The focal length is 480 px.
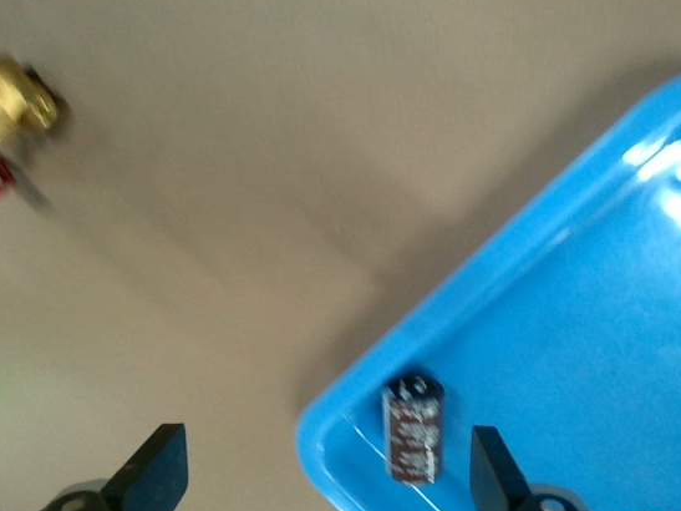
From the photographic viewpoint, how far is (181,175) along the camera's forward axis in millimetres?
266

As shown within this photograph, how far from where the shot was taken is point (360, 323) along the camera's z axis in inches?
9.96

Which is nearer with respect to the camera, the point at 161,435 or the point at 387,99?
the point at 161,435

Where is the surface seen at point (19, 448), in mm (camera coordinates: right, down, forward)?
(-250, 150, 378)

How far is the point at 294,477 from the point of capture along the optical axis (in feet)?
0.97

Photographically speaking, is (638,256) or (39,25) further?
(39,25)

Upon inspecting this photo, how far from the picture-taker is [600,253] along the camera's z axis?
0.20m

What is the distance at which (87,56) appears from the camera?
0.876ft

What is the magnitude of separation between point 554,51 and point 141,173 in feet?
0.71

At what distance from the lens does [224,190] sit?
0.852 ft

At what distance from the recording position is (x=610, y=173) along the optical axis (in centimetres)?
16.8

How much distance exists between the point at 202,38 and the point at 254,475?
256 mm

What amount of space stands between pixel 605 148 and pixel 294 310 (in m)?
0.17

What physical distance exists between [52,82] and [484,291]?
261mm

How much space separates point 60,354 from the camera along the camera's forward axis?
33.5 cm

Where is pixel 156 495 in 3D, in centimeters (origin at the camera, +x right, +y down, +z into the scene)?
(-4.9, 6.4, 12.8)

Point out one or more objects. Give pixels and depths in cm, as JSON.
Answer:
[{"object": "electrolytic capacitor", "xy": [413, 429], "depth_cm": 22.3}]

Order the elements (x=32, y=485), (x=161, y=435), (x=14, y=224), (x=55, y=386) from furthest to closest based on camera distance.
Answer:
(x=32, y=485)
(x=55, y=386)
(x=14, y=224)
(x=161, y=435)
